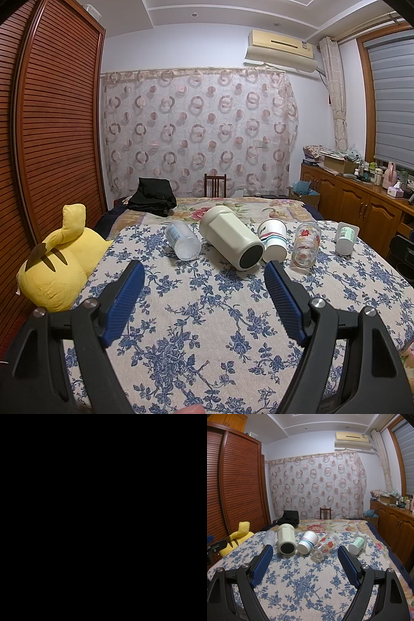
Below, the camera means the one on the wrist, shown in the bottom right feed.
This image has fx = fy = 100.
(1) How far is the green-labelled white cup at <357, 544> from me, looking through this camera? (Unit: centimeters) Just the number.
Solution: 31.8
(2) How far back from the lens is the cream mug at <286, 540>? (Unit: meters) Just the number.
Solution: 0.346
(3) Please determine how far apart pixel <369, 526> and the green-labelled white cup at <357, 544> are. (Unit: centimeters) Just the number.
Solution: 104.7
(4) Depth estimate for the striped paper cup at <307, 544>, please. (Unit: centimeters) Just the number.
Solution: 35.2
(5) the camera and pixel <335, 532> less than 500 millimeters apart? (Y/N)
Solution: N
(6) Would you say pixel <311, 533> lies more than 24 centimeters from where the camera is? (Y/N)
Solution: Y
